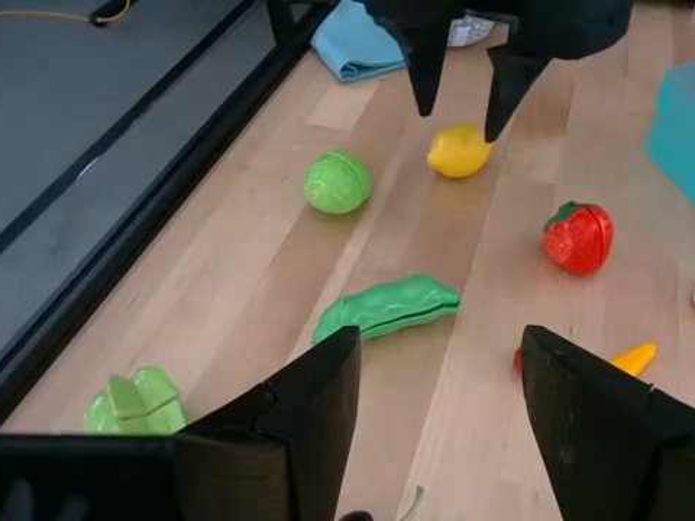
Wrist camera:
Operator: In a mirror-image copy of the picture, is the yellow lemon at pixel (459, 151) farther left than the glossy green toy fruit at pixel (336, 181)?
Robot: yes
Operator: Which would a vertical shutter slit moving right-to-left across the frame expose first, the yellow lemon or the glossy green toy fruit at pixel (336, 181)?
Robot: the yellow lemon
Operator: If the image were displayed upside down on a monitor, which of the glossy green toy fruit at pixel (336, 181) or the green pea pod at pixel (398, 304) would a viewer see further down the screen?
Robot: the glossy green toy fruit
